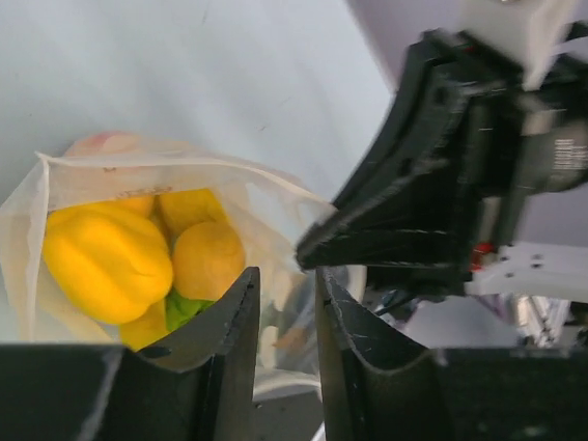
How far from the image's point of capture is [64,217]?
0.257m

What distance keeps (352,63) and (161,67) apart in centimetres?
31.2

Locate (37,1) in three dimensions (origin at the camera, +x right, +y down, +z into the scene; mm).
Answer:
(-227, -193, 355)

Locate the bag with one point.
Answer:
(25, 236)

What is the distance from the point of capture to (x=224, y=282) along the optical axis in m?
0.311

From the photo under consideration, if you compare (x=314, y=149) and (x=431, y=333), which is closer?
(x=314, y=149)

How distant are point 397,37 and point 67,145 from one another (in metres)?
0.554

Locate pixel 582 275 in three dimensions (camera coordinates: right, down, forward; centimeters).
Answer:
(28.2, 5.4, 39.5)

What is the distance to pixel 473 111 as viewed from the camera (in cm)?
15.9

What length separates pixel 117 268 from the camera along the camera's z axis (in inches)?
10.62

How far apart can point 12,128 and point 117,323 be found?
18.8 centimetres

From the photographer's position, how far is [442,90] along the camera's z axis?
16.7cm

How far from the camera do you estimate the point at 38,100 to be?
0.344 meters

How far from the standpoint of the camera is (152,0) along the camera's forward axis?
0.424 m

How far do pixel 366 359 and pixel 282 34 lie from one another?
539 millimetres

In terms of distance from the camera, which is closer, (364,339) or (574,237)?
(364,339)

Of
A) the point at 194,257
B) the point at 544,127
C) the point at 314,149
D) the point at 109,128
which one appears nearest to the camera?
the point at 544,127

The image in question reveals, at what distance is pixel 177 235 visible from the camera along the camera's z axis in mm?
328
